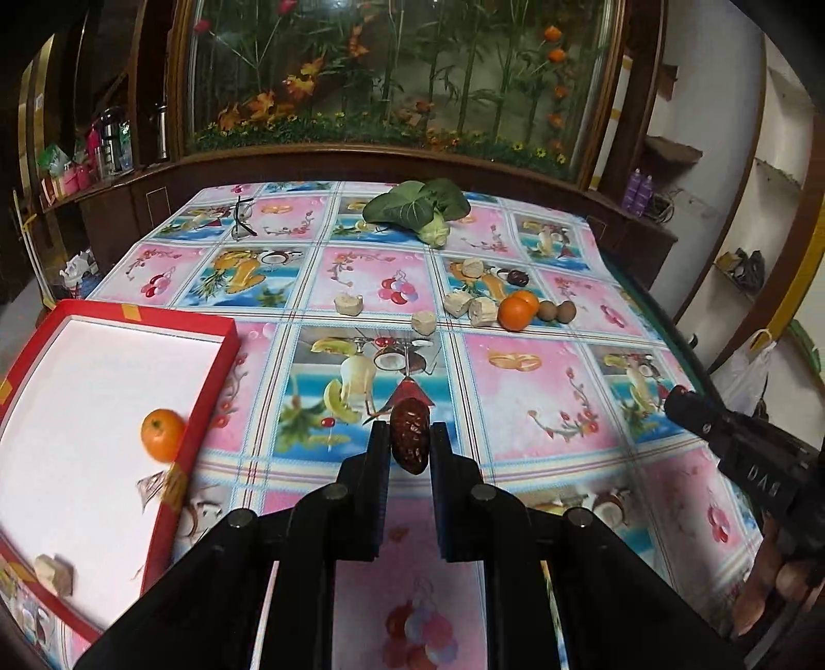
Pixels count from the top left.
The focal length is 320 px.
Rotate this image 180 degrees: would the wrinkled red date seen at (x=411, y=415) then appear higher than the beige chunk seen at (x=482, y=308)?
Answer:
yes
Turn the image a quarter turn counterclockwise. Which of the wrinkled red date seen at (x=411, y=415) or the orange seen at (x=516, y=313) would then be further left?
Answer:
the orange
